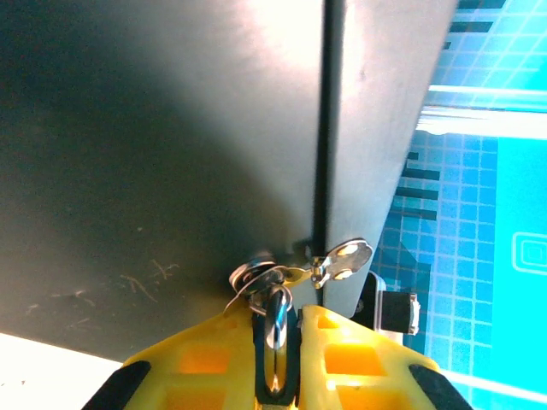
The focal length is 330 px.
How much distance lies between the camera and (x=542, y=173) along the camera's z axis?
0.649 m

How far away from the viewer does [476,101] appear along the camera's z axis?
2.148 ft

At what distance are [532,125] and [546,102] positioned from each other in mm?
52

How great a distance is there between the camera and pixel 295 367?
66mm

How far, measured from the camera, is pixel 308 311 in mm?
86

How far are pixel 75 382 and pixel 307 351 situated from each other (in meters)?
0.161

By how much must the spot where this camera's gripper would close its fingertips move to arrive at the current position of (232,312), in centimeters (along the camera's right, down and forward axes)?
(-1.2, -0.6, -0.7)

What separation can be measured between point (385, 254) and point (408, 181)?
0.530 feet

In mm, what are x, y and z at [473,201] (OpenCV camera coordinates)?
(400, -7, 661)

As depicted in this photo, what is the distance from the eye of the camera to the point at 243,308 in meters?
0.088

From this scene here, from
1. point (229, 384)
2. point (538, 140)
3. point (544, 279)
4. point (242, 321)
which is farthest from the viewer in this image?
point (538, 140)

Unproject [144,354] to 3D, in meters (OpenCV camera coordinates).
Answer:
(-0.026, 0.030, 0.066)

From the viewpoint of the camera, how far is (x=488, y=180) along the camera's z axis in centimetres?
66.5

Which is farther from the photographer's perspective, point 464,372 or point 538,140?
point 538,140

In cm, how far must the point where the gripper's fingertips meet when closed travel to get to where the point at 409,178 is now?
67.4

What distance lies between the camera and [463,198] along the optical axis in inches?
26.21

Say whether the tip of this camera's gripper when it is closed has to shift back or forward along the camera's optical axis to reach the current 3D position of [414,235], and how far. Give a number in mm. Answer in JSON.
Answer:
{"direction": "forward", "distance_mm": 572}

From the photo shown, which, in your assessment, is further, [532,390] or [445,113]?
[445,113]

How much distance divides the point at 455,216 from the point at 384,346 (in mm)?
682

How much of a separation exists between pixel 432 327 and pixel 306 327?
0.641 metres

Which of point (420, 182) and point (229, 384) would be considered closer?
point (229, 384)

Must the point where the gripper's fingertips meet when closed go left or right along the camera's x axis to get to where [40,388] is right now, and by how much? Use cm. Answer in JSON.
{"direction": "left", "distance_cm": 10.6}

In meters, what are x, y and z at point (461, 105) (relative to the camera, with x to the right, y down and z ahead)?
(0.386, -0.203, 0.675)

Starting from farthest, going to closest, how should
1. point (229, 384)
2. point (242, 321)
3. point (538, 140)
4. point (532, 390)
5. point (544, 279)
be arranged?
point (538, 140), point (544, 279), point (532, 390), point (242, 321), point (229, 384)

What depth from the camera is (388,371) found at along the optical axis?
2.37 inches

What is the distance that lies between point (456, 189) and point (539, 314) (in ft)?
0.865

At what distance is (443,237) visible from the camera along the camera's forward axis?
653mm
